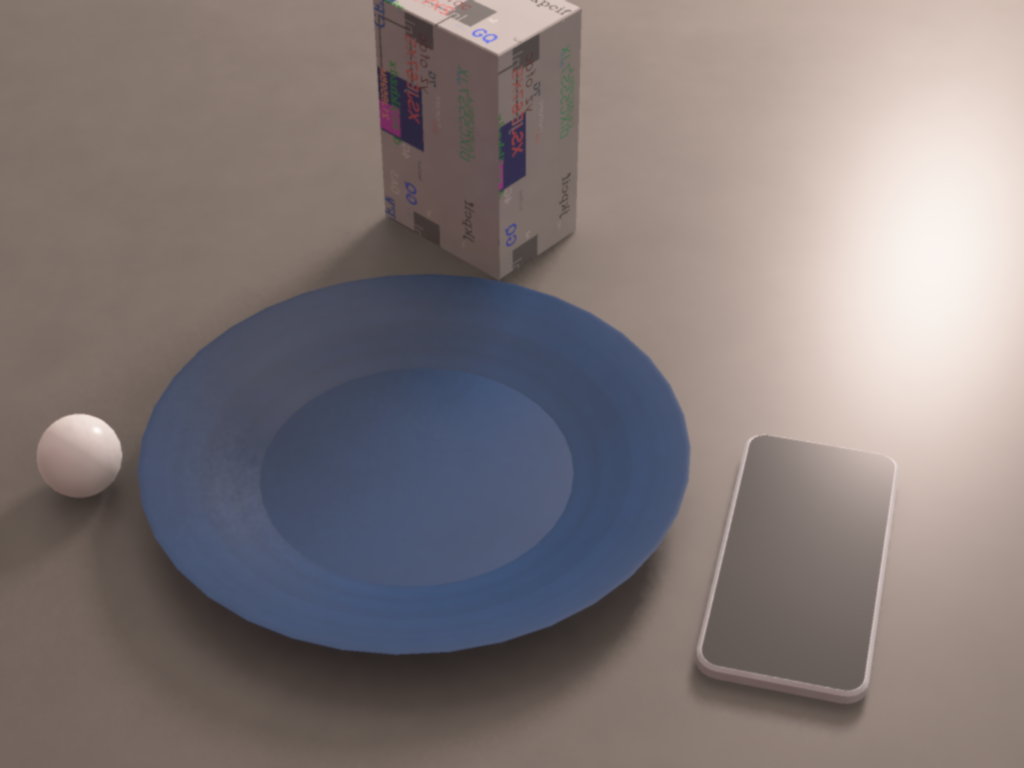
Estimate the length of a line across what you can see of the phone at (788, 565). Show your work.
True span ≈ 7.5 cm
Edges: (719, 554), (882, 582)
Apparent span = √((882 - 719)² + (582 - 554)²) = 165 px
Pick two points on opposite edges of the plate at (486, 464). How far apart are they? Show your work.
True span ≈ 26.2 cm
Edges: (139, 464), (689, 464)
Apparent span = 689 - 139 = 550 px
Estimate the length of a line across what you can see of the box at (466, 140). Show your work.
True span ≈ 11.0 cm
Edges: (381, 140), (577, 140)
Apparent span = 577 - 381 = 196 px
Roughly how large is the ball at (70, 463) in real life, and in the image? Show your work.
True span ≈ 3.9 cm
Edges: (49, 485), (108, 427)
Apparent span = √((108 - 49)² + (485 - 427)²) = 83 px
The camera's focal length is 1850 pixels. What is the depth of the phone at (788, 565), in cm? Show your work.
Depth = focal length · true span / apparent span = 1850 · 7.5 / 165 = 84.1 cm
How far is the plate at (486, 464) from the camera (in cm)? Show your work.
Depth = focal length · true span / apparent span = 1850 · 26.2 / 550 = 88.1 cm
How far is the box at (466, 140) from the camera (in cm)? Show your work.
Depth = focal length · true span / apparent span = 1850 · 11.0 / 196 = 103.8 cm
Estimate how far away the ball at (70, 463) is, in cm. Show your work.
Depth = focal length · true span / apparent span = 1850 · 3.9 / 83 = 86.9 cm
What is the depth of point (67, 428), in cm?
87.2
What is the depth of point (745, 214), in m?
1.07
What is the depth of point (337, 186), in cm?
108.9
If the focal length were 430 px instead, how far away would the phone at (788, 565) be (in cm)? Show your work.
Depth = focal length · true span / apparent span = 430 · 7.5 / 165 = 19.5 cm
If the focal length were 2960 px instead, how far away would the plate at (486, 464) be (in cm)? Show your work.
Depth = focal length · true span / apparent span = 2960 · 26.2 / 550 = 141.0 cm
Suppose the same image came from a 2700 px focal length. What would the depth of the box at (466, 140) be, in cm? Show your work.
Depth = focal length · true span / apparent span = 2700 · 11.0 / 196 = 151.5 cm
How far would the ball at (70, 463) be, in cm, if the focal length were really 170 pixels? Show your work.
Depth = focal length · true span / apparent span = 170 · 3.9 / 83 = 8.0 cm
